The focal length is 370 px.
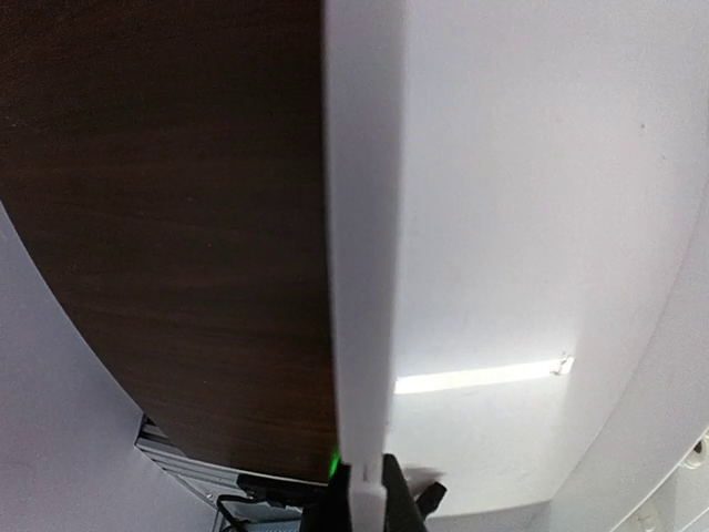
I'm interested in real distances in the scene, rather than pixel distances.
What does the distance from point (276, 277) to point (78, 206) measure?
0.091 m

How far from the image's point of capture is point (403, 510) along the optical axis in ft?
0.214

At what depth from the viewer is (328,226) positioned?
0.120 m

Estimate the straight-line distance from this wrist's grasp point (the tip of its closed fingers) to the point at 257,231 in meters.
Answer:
0.084

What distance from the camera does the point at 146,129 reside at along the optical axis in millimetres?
98

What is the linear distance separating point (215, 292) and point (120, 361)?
120 millimetres

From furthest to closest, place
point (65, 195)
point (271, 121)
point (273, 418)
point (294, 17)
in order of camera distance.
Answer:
point (273, 418) > point (65, 195) > point (271, 121) > point (294, 17)

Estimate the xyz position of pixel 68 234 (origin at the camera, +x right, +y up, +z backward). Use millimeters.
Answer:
(-134, 19, -131)

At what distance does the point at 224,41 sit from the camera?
8.1cm

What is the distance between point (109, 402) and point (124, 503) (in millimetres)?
123

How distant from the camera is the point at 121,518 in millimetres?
271

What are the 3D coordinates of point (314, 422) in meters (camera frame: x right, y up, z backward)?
(-0.031, -0.092, -0.221)

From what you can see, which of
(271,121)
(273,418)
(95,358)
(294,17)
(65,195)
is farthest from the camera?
(95,358)

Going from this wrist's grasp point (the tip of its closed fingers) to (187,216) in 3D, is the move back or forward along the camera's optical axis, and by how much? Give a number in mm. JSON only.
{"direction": "forward", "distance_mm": 28}

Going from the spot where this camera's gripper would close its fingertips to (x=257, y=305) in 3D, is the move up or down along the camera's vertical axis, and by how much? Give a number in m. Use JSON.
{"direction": "up", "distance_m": 0.041}

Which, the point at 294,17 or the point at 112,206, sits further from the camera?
the point at 112,206

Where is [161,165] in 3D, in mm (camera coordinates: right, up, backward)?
(-67, 37, -108)

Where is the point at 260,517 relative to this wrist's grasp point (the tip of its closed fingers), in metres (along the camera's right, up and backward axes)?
(-0.148, -0.289, -0.351)

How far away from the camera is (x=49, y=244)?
0.447 feet

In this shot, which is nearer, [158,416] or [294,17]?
[294,17]

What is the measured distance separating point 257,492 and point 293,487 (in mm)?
52

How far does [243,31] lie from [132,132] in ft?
0.168

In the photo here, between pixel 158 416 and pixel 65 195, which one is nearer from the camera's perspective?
pixel 65 195

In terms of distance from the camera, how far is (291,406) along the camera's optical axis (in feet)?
0.681

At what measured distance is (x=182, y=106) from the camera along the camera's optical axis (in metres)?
0.094

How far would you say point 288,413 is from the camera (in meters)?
0.216

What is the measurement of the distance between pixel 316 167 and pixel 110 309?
0.465ft
